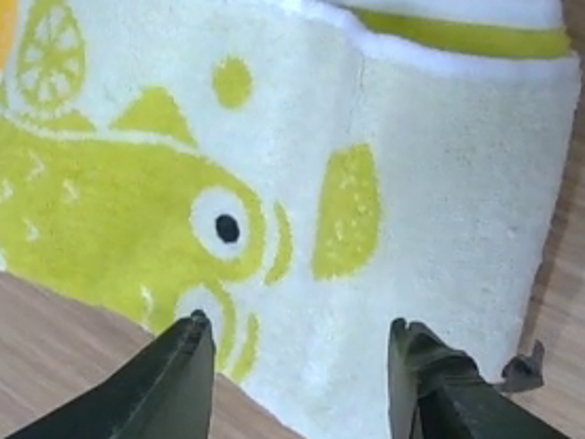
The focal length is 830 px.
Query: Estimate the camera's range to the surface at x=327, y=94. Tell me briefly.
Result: Close to 21.4 cm.
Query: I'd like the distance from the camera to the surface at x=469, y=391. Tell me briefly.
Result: Depth: 10.7 cm.
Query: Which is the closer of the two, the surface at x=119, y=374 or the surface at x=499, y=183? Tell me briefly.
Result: The surface at x=119, y=374 is the nearer one.
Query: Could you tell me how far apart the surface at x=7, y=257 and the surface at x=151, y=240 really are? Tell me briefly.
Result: 6.0 cm
